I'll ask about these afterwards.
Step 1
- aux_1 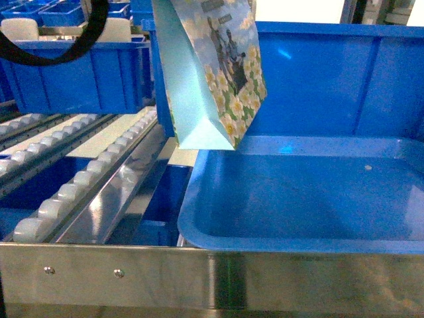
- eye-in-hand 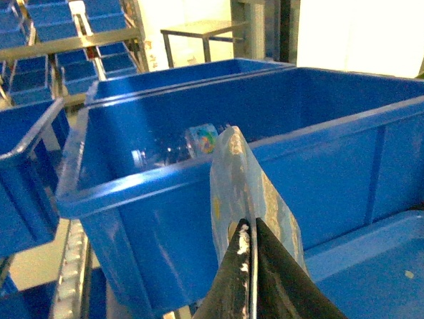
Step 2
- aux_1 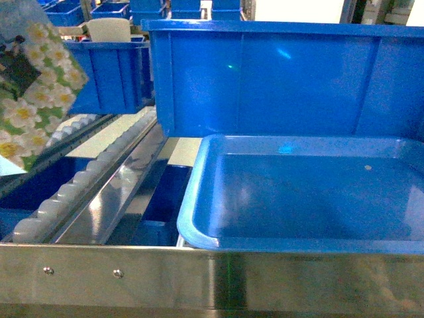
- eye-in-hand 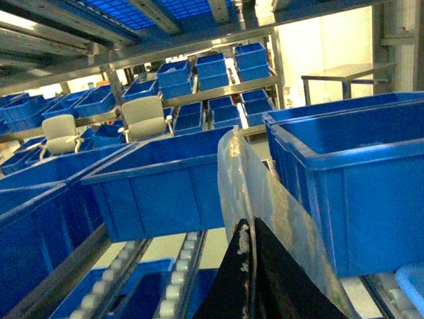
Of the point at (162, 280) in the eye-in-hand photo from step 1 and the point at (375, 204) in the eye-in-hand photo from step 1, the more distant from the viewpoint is the point at (375, 204) in the eye-in-hand photo from step 1.
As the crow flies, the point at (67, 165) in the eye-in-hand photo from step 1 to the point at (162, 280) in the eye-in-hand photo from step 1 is 15 centimetres.
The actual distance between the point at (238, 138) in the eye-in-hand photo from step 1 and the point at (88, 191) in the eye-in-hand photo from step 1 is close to 15 centimetres.
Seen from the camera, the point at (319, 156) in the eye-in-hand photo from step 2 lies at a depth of 33 centimetres.
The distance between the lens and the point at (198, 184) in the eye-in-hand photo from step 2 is 61 centimetres.
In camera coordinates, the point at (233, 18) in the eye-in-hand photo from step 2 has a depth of 85 centimetres.
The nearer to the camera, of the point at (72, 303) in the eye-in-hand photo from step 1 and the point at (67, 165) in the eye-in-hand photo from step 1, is the point at (67, 165) in the eye-in-hand photo from step 1.
